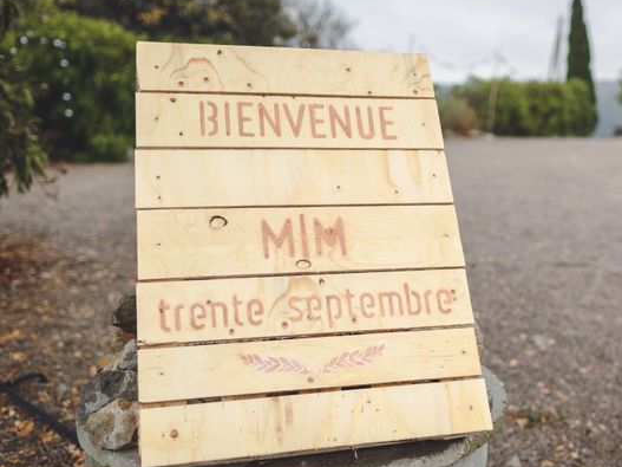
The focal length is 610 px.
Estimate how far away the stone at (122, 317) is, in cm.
227.7
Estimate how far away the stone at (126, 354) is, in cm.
210.7
